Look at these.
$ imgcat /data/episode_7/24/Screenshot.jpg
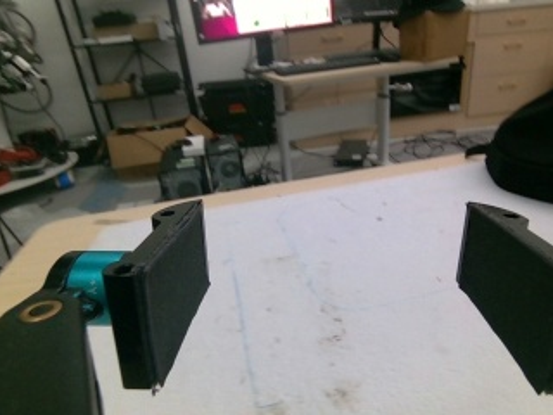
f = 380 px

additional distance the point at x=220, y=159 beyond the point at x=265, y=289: 56.0 inches
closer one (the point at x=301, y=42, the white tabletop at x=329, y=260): the white tabletop at x=329, y=260
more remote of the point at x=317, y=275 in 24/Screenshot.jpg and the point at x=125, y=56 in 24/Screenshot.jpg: the point at x=125, y=56 in 24/Screenshot.jpg
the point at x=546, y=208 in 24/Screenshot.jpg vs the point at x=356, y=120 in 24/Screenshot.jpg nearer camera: the point at x=546, y=208 in 24/Screenshot.jpg
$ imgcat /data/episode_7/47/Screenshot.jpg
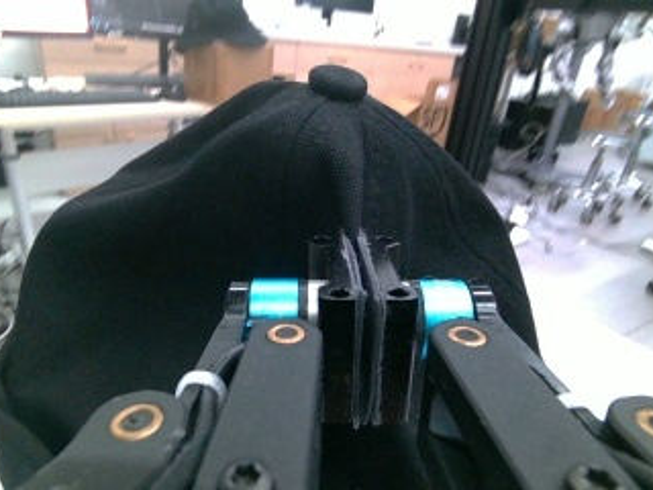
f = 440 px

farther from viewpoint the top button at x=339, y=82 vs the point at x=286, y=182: the top button at x=339, y=82
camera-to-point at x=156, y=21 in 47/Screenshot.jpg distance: 59.7 inches
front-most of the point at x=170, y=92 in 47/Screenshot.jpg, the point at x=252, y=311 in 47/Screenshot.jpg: the point at x=252, y=311 in 47/Screenshot.jpg
